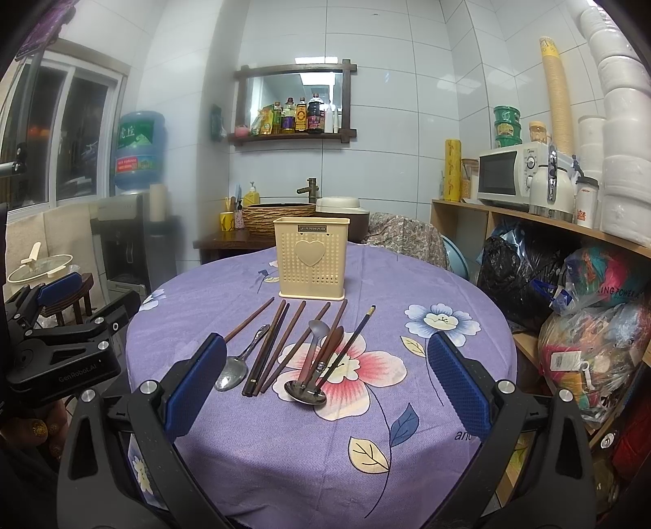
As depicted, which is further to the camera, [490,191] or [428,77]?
[428,77]

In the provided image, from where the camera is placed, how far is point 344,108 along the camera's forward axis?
1.268 m

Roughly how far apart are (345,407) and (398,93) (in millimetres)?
1628

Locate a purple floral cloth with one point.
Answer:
(407, 285)

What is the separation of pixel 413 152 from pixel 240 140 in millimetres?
1047

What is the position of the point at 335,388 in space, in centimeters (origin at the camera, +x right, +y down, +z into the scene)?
(1.0, 14.1, 25.8)

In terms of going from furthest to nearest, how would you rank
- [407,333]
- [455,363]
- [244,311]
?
[244,311]
[407,333]
[455,363]

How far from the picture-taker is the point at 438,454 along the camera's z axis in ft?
0.527

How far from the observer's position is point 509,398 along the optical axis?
0.055 metres

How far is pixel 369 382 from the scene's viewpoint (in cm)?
26.7

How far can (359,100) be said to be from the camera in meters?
1.275

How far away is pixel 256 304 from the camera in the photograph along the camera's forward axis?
1.498 feet

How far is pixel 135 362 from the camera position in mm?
251

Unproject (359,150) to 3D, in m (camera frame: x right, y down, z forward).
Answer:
(0.197, -0.665, 1.364)

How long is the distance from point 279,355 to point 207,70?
1.387 meters

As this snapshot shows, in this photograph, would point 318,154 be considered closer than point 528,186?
No

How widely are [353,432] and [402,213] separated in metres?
1.413

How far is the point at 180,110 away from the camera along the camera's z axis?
943mm
